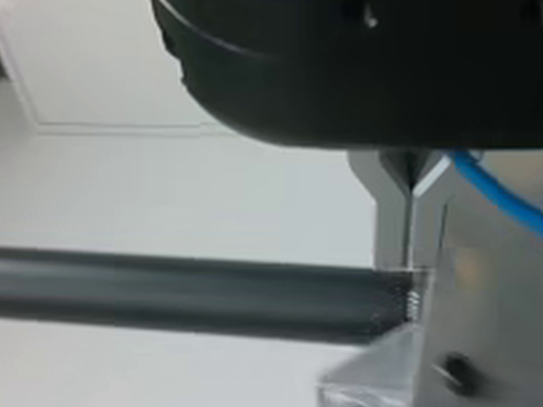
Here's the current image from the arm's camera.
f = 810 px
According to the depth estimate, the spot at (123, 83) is 5.3 ft from the camera.
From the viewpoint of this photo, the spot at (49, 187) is 5.2 ft away.
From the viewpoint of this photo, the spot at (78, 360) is 4.0 ft away.
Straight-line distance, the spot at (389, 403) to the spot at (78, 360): 3.5 ft.
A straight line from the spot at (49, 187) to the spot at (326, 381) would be 4.6 ft long.
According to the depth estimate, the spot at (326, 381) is 0.8 ft from the camera.
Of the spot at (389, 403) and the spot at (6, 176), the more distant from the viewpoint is the spot at (6, 176).
